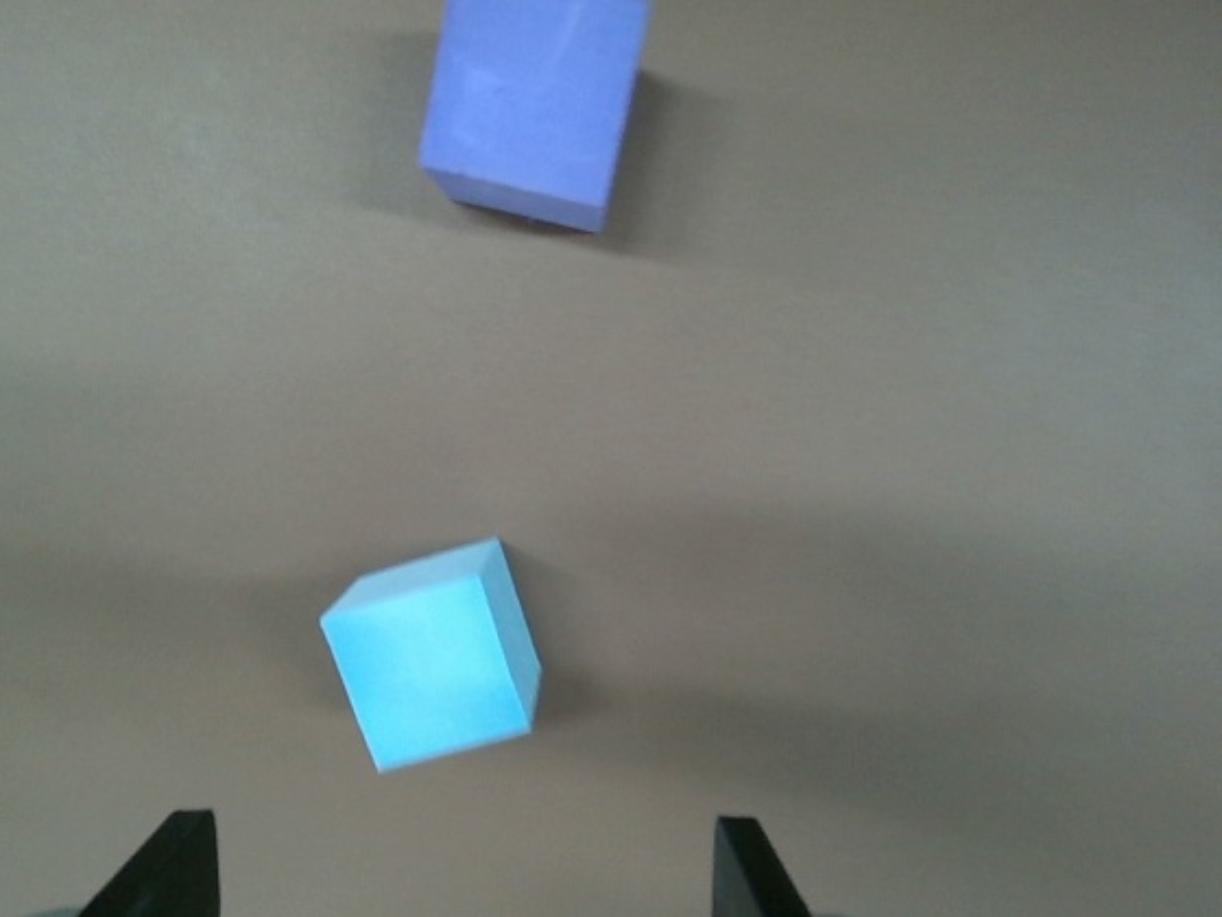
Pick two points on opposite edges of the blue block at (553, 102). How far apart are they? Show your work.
True size ≈ 6.0 cm
Opposite edges: (434, 79), (625, 117)
Size in pixels = √((625 − 434)² + (117 − 79)²) = 195 px
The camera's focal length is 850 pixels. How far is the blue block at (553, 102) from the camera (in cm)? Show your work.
Depth = focal length × true size ÷ size in pixels = 850 × 6.0 ÷ 195 = 26.2 cm
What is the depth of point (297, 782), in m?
0.373
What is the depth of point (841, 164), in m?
0.310
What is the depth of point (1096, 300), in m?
0.315
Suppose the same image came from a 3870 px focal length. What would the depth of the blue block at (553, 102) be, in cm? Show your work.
Depth = focal length × true size ÷ size in pixels = 3870 × 6.0 ÷ 195 = 119.1 cm
